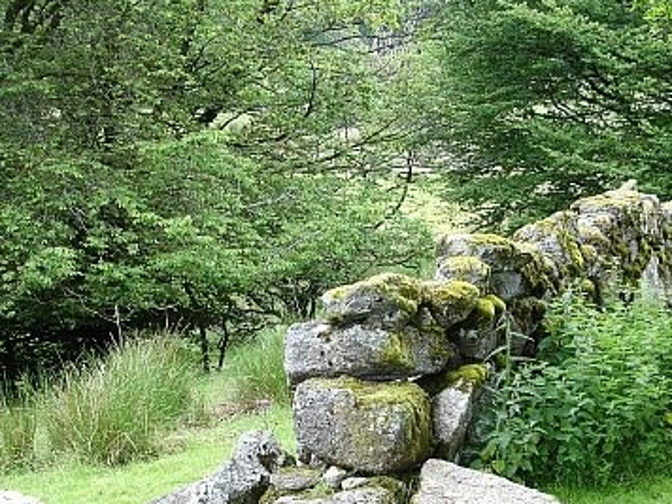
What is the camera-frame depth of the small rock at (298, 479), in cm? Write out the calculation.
Edge pixels: (270, 482), (320, 478)
Real size parallel to the image plane ≈ 30.0 cm
Size in pixels = √((320 - 270)² + (482 - 478)²) = 50 px
Focal length ≈ 1030 px
Depth = focal length · real size / size in pixels = 1030 · 30.0 / 50 = 618.0 cm
